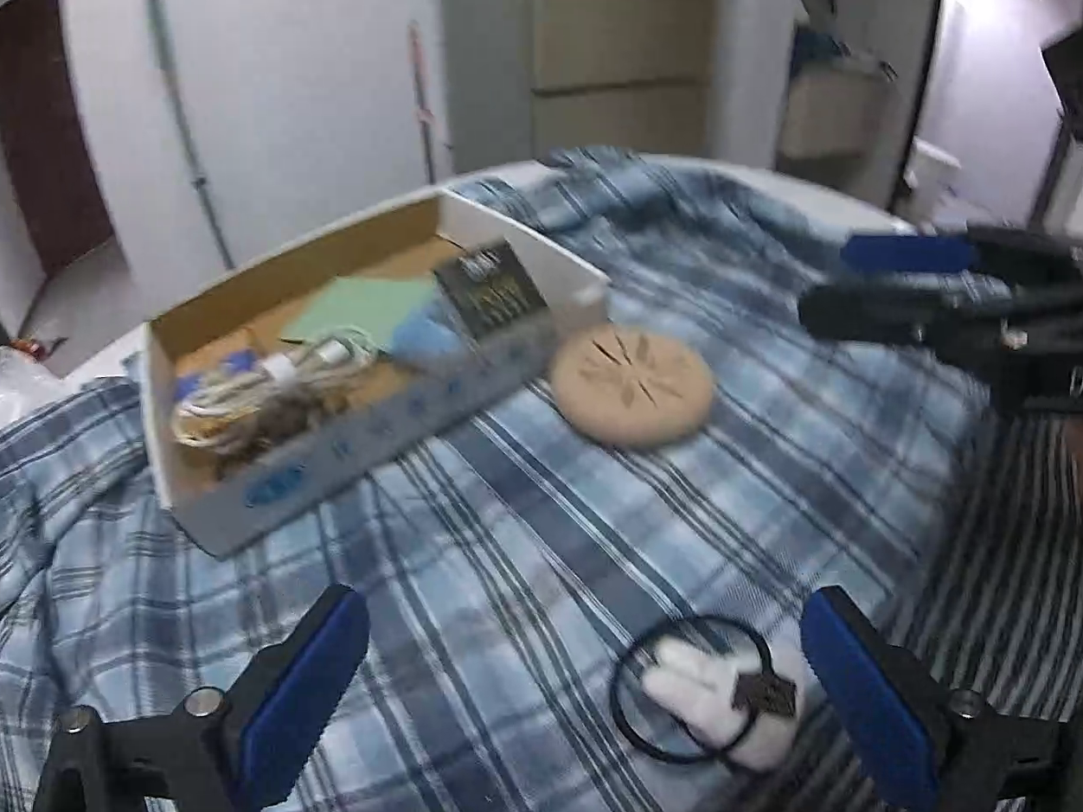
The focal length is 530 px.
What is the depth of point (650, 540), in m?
0.212
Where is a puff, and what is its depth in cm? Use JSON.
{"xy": [631, 387], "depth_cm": 25.2}
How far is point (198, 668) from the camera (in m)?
0.159
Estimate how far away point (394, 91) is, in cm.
111.9
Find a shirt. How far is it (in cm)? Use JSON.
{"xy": [457, 546], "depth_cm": 20.6}
